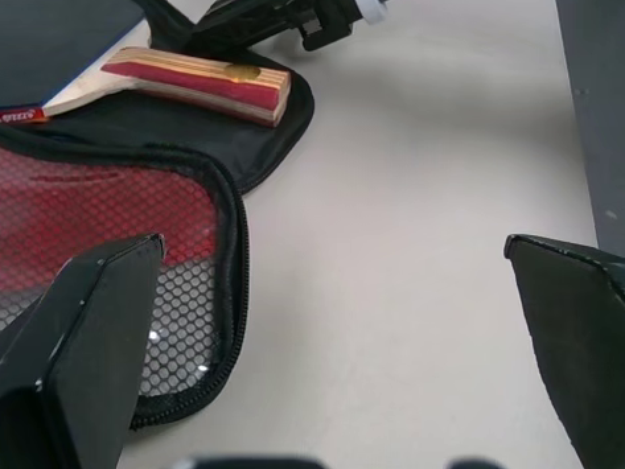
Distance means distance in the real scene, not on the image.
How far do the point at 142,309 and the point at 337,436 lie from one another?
12.8 centimetres

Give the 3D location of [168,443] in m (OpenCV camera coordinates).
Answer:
(-0.050, 0.073, 0.184)

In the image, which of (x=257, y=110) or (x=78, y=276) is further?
(x=257, y=110)

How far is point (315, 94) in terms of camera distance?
0.997 ft

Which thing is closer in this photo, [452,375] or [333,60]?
[452,375]

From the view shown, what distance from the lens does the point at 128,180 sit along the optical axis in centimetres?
22.1

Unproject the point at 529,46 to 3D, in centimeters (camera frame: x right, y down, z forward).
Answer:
(14.3, -12.4, 34.0)

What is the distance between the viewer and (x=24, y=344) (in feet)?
0.204

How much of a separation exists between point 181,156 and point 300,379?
107 millimetres

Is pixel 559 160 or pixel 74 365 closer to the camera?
pixel 74 365

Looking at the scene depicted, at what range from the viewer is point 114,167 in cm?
22.3

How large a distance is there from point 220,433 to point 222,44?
0.670 ft

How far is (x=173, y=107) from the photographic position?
0.885 feet

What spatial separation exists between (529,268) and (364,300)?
132 millimetres

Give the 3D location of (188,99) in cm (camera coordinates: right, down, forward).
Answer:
(-6.5, -7.0, 26.5)

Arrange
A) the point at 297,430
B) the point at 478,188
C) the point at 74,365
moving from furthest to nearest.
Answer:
the point at 478,188 > the point at 297,430 > the point at 74,365

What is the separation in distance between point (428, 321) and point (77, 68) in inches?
8.30

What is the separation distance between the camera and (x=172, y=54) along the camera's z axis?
0.269 meters

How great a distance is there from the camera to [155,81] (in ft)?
0.861

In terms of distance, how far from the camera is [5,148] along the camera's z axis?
8.76 inches

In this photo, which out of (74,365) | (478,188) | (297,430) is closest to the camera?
(74,365)

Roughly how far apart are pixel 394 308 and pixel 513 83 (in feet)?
0.595

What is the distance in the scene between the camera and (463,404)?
0.210 m
